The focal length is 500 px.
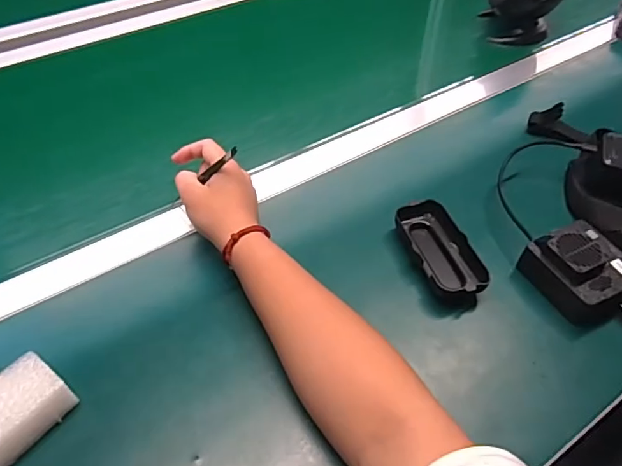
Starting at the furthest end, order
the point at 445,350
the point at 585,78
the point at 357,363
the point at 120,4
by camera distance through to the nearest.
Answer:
the point at 120,4, the point at 585,78, the point at 445,350, the point at 357,363

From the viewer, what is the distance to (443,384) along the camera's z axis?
41.8 cm

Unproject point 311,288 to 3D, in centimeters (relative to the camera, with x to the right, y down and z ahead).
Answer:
(0.0, 4.4, 39.5)

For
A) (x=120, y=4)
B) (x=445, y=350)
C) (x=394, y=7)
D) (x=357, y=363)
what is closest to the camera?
(x=357, y=363)

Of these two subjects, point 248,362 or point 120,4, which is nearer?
point 248,362

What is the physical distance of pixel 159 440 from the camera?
0.37m

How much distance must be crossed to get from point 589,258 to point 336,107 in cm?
106.1

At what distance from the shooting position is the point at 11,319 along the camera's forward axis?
17.15 inches

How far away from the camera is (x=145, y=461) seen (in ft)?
1.20

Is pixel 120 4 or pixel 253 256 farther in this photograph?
pixel 120 4

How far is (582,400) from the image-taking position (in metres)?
0.41

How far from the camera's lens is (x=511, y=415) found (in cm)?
40.6

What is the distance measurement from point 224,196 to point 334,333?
0.17 m

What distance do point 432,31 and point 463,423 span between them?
113.3 cm

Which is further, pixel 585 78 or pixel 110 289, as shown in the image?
pixel 585 78

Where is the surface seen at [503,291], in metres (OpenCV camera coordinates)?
(0.181, 0.055, 0.480)

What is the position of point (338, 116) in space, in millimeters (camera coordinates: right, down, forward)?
(76, -334, 1432)

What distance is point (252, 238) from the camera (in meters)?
0.43

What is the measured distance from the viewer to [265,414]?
1.280 ft

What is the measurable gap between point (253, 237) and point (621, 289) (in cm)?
32.0

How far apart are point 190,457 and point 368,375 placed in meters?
0.15

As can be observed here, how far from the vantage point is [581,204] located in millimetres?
534

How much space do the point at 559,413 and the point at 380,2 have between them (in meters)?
1.14
